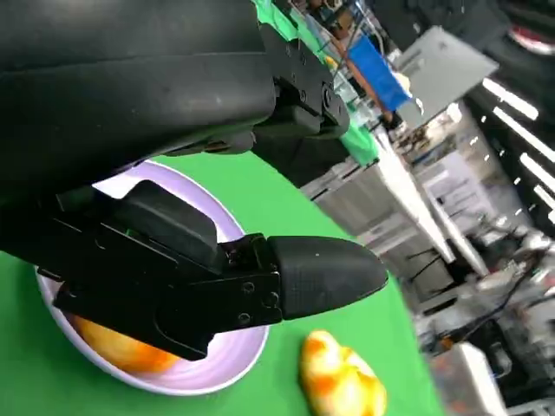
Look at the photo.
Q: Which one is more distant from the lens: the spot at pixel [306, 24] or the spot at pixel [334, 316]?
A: The spot at pixel [306, 24].
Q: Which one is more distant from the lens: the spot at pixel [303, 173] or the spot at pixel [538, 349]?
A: The spot at pixel [538, 349].
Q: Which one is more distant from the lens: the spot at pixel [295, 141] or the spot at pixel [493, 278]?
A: The spot at pixel [493, 278].
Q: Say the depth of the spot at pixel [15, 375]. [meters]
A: 0.168 m.
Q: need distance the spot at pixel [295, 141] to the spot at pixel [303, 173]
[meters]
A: 0.123 m.
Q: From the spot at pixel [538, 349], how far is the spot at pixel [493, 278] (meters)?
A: 0.496 m.
